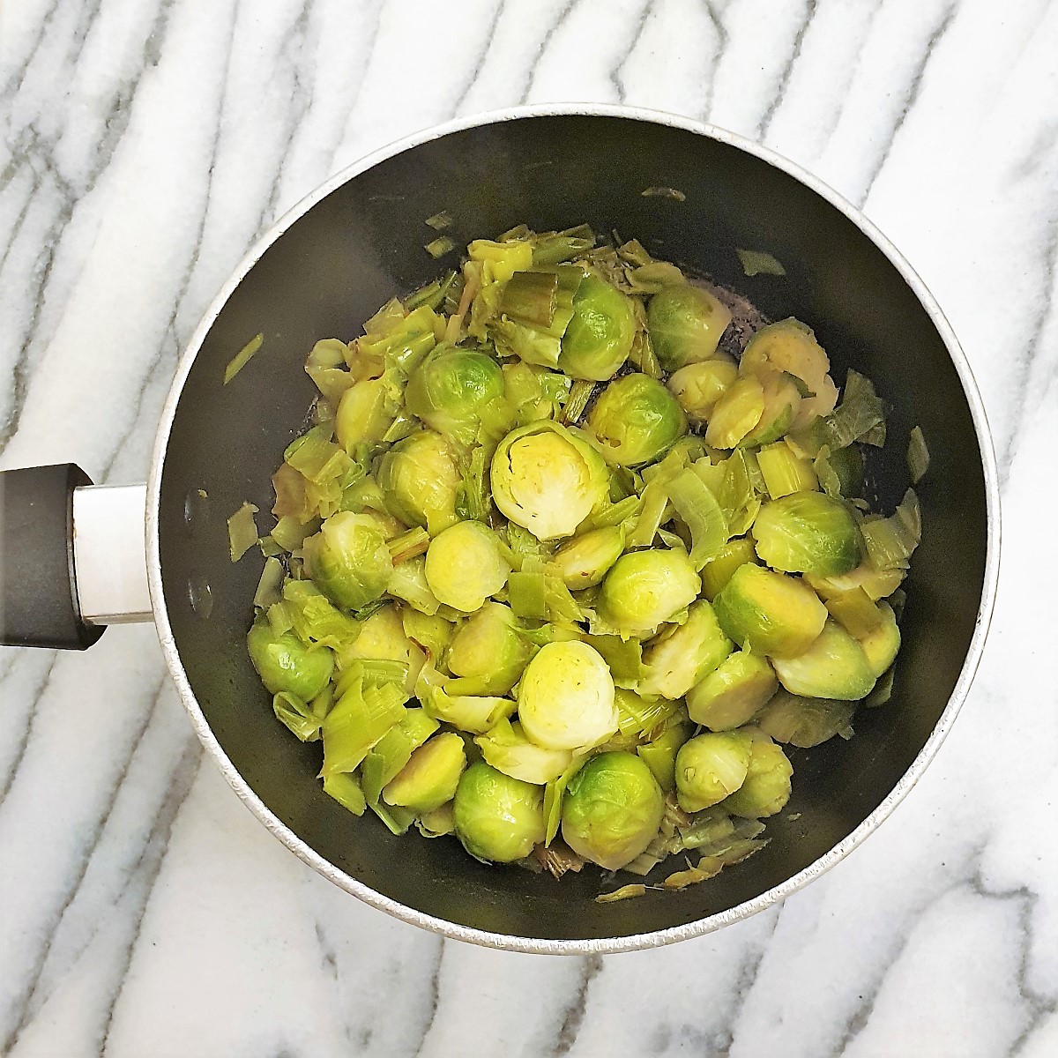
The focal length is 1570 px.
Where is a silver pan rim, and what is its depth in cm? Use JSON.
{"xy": [654, 935], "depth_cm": 35.0}
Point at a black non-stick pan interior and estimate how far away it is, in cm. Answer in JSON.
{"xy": [692, 236], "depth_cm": 39.9}
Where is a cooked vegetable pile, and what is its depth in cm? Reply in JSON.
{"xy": [576, 561], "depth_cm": 39.3}
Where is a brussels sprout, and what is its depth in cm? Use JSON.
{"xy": [612, 809], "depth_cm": 37.9}
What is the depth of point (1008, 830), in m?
0.419
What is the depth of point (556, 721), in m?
0.378
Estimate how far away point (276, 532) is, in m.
0.405
